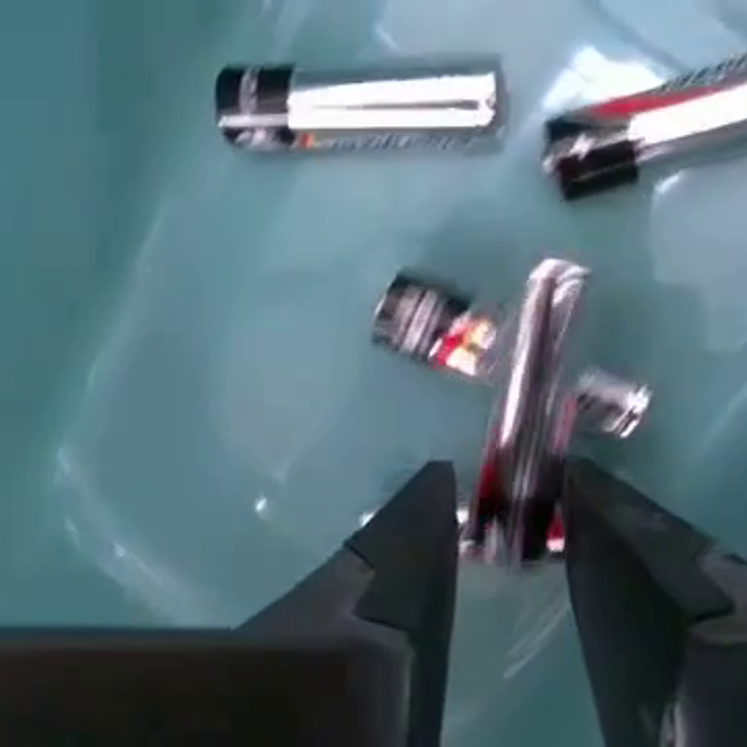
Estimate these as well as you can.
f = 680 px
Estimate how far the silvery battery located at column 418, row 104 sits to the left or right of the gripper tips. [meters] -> Looks like 0.014 m to the left.
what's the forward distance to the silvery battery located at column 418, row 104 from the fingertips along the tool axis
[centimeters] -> 2.4 cm ahead.
